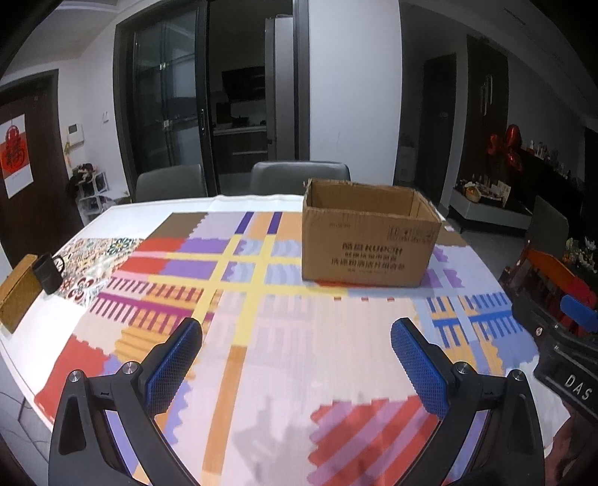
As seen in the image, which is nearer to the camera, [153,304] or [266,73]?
[153,304]

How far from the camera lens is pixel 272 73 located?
50.42 inches

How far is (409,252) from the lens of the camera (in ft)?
1.17

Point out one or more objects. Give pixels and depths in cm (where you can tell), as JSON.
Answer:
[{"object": "black mug", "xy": [48, 272]}, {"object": "open brown cardboard box", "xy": [368, 247], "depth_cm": 36.5}, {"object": "woven brown box", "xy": [17, 295]}, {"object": "patchwork tablecloth", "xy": [262, 337], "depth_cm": 33.4}]

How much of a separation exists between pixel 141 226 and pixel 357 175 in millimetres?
1330

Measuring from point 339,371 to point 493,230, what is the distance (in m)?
2.96

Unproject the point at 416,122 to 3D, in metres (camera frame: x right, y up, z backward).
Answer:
(1.877, 2.060, -2.816)

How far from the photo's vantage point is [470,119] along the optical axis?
161.5 centimetres

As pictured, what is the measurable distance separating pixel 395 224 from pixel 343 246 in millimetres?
93

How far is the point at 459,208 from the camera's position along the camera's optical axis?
202.3cm

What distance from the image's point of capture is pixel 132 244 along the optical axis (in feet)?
1.84

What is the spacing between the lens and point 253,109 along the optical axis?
305.4 cm

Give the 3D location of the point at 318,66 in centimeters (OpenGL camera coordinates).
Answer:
(13.6, 114.6, -105.6)

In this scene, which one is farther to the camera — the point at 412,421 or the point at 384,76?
the point at 384,76

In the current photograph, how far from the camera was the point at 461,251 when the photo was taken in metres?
0.51

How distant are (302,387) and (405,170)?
3752 mm

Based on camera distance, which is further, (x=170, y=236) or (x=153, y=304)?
(x=170, y=236)

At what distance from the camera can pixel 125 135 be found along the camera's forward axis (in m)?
1.33
